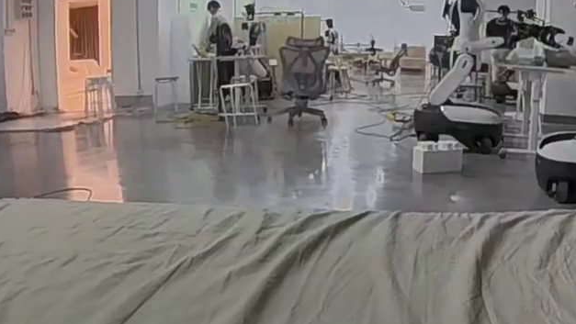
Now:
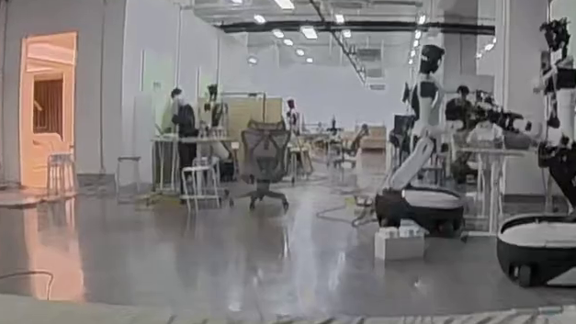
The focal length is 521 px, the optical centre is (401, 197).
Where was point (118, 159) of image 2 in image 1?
[155, 80]
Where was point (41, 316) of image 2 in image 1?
[79, 215]
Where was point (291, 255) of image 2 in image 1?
[329, 169]
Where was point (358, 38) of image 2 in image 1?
out of view
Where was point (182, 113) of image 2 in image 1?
[219, 32]
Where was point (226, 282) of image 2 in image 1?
[264, 193]
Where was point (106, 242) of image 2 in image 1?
[144, 160]
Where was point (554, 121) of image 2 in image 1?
out of view
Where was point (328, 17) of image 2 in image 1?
out of view
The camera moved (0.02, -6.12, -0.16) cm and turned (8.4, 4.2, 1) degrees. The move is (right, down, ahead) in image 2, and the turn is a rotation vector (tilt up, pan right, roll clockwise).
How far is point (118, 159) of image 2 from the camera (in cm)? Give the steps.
Same point in image 1: (155, 80)
Lens distortion: too large to triangulate
Estimated depth ≈ 640.1 cm
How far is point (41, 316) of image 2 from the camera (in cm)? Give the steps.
Same point in image 1: (79, 215)
Lens distortion: too large to triangulate
Estimated depth ≈ 92.5 cm
